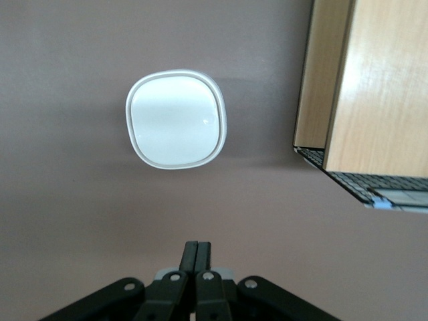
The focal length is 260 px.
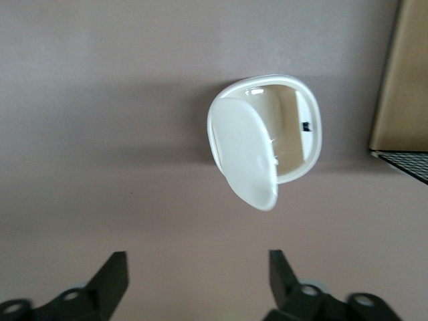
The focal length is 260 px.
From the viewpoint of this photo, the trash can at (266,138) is 26.7 cm away.
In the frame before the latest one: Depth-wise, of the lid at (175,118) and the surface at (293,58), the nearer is the lid at (175,118).
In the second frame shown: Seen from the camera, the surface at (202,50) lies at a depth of 39.9 cm.
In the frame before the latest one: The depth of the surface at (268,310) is 9.2 cm.
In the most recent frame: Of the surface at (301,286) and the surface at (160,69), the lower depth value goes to the surface at (301,286).
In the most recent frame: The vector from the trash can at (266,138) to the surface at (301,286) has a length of 18.2 cm.
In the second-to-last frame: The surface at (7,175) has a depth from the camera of 50.8 cm.
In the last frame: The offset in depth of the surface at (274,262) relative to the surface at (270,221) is -37.3 cm.
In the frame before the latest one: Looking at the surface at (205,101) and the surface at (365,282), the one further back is the surface at (365,282).
